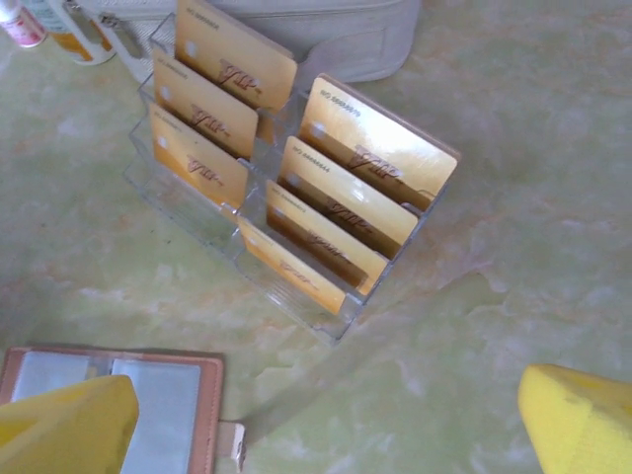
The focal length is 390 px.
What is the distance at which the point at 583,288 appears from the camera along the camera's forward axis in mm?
276

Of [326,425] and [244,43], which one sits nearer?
[244,43]

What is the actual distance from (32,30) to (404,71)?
338mm

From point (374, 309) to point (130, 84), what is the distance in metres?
0.289

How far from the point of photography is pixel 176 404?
0.862ft

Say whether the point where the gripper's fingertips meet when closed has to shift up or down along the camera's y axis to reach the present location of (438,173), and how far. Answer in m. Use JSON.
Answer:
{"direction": "up", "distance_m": 0.068}

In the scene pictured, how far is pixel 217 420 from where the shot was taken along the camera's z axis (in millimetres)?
261

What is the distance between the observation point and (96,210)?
0.309m

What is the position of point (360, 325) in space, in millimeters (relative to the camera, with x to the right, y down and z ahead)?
(30, 63, 275)

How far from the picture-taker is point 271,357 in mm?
272

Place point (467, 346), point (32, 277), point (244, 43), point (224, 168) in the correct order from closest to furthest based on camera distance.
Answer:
point (244, 43) → point (224, 168) → point (467, 346) → point (32, 277)

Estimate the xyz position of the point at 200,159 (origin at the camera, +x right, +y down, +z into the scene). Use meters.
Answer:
(-0.079, -0.052, 0.257)

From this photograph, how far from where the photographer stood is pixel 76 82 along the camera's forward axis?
1.132 ft

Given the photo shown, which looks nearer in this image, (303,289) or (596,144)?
(303,289)

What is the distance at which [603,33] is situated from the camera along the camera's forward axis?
13.24 inches

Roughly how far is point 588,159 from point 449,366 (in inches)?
7.88

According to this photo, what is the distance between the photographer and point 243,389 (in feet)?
0.874

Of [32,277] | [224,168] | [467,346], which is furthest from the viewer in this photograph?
[32,277]

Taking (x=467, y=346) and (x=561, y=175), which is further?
(x=561, y=175)

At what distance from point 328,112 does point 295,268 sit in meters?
0.099

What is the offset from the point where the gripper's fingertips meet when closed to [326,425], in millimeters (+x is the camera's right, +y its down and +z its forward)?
(3, 90, 165)

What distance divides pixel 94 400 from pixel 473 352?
247 mm

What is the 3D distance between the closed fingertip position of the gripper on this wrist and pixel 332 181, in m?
0.138

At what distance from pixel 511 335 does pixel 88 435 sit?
0.872 ft

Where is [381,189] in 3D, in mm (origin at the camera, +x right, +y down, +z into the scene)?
(34, -26, 209)

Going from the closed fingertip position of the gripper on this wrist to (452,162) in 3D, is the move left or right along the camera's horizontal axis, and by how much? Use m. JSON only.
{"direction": "right", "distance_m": 0.062}

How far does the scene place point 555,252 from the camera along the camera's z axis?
11.19 inches
